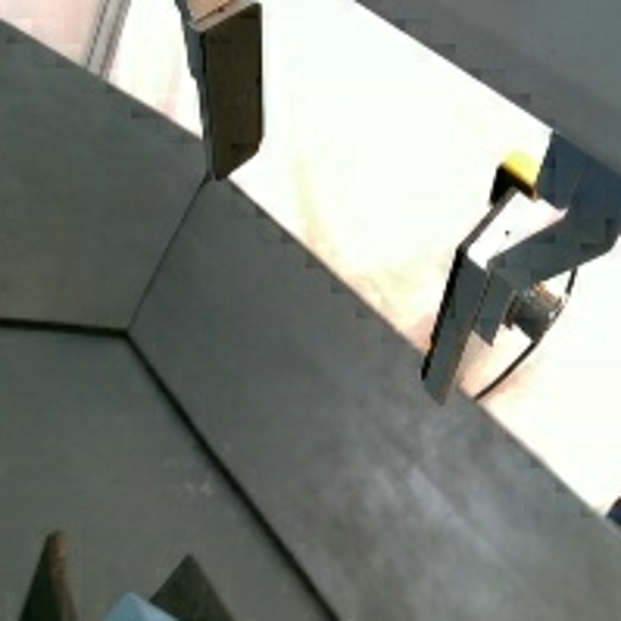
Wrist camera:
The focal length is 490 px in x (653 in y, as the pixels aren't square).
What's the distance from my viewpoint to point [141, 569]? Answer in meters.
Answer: Roughly 0.305 meters from the viewpoint.
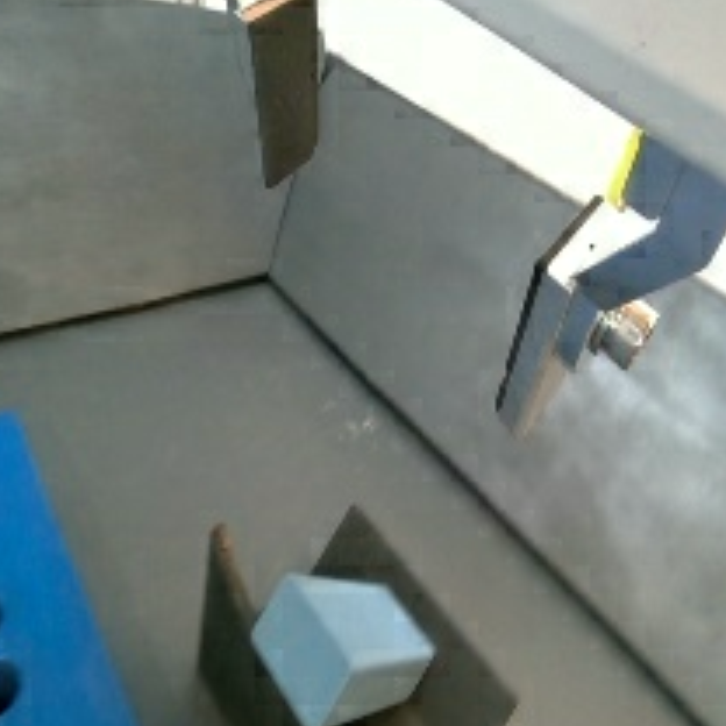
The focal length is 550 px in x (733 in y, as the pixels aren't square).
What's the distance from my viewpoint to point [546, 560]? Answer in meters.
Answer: Roughly 0.384 meters from the viewpoint.
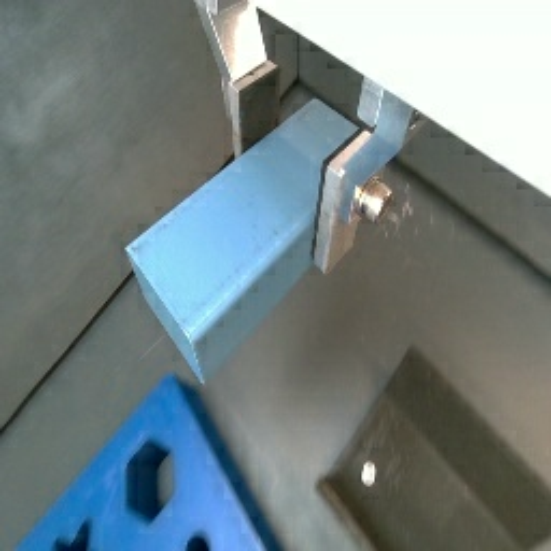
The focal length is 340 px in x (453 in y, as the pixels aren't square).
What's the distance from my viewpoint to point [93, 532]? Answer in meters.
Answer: Roughly 0.249 meters from the viewpoint.
